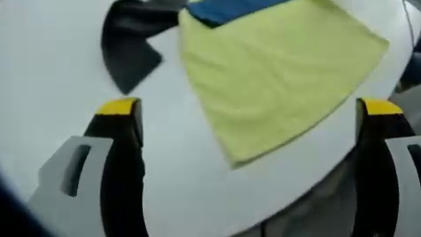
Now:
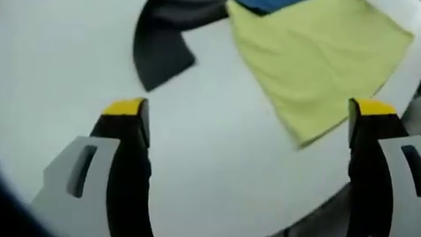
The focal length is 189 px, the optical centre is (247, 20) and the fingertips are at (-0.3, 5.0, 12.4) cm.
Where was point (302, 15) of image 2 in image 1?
[258, 25]
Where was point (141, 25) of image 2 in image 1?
[105, 35]
